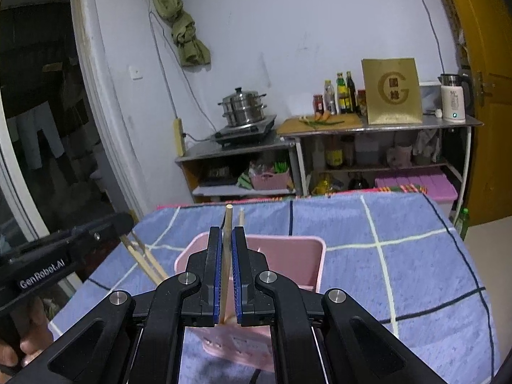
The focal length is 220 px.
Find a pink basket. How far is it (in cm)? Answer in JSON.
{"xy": [268, 181], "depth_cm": 120.7}
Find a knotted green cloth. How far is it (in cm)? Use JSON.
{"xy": [168, 5], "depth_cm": 116.9}
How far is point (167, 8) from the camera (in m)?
1.183
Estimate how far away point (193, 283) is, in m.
0.075
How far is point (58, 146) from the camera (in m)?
2.075
